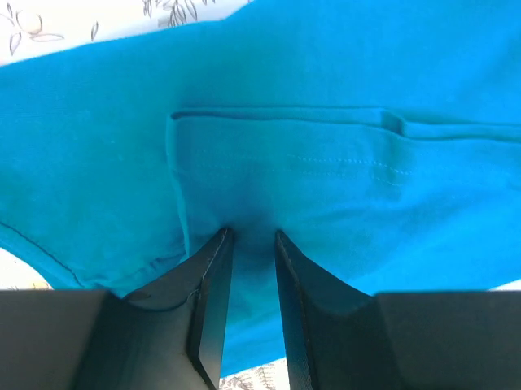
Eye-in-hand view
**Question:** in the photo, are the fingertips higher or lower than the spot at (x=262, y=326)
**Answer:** In the photo, the fingertips appear higher than the spot at (x=262, y=326).

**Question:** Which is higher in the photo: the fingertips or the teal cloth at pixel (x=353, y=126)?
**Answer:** The teal cloth at pixel (x=353, y=126) is higher in the photo.

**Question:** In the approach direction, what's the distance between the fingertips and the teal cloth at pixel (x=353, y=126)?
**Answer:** 0.019 meters.

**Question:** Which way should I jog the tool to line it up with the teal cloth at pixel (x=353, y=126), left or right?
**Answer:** It's right for the teal cloth at pixel (x=353, y=126).

